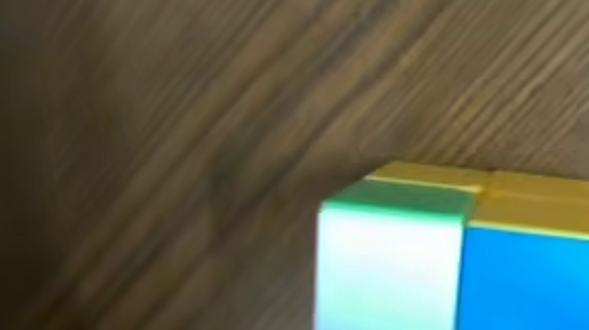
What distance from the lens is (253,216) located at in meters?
0.17

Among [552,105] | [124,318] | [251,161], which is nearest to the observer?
[552,105]

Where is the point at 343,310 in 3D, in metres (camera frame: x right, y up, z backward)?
(0.009, -0.024, -0.114)

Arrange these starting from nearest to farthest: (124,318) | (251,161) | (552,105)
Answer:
(552,105) → (251,161) → (124,318)

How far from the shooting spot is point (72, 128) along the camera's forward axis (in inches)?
7.47

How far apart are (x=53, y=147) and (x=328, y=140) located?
7.5 cm

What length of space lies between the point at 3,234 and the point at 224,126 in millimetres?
73

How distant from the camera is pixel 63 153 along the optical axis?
192mm

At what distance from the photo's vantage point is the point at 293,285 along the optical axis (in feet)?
0.57

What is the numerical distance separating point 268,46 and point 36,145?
0.07 metres

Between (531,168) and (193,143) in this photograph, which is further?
(193,143)

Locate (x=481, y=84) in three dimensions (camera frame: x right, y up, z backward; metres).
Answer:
(0.043, 0.018, -0.150)

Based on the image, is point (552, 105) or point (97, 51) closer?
point (552, 105)

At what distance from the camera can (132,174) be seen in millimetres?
186

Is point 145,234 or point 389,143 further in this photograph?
point 145,234

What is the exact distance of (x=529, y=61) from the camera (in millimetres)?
145

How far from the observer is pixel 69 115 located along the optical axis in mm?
189

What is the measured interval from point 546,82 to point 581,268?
5.9cm

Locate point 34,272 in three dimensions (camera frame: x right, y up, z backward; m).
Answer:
(-0.069, -0.030, -0.201)

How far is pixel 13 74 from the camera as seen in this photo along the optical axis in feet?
0.64

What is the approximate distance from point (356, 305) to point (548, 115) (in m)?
0.07

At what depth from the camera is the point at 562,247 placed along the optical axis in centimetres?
9.9

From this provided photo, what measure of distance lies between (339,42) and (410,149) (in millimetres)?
30
